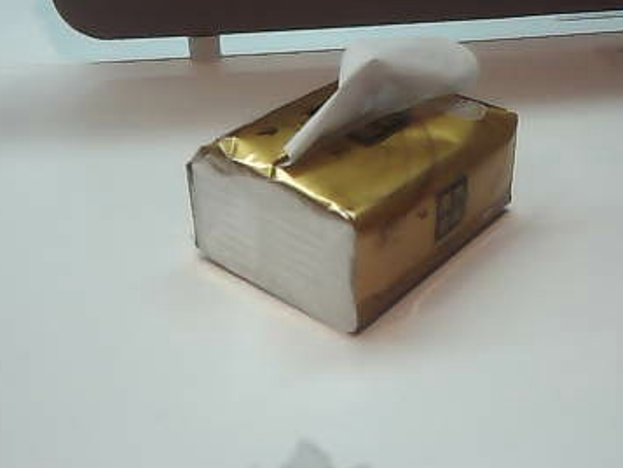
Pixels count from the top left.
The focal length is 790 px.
Distance of point (548, 402) from the lens (inches)? Round it. Spell it out.
Answer: Twelve inches.
What's the camera depth reading for point (6, 364) (inches)? Round it. Spell it out.
Answer: Thirteen inches.
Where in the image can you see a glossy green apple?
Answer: Not in view.
